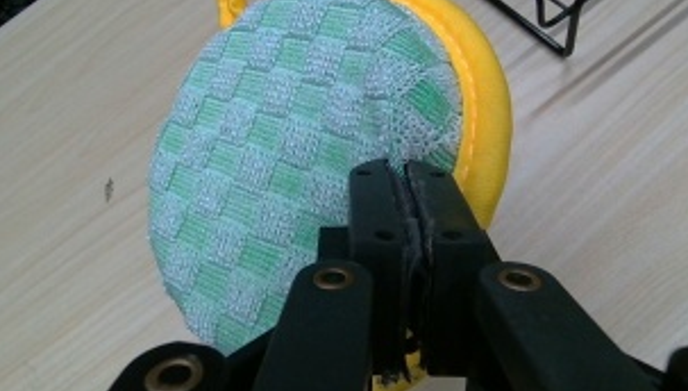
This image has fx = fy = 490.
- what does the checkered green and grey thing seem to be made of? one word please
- fabric
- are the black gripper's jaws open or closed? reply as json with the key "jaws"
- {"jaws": "closed"}
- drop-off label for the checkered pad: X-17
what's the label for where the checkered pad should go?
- the checkered pad should go to X-17.
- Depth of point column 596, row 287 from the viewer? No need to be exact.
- 207 mm
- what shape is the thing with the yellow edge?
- roughly round
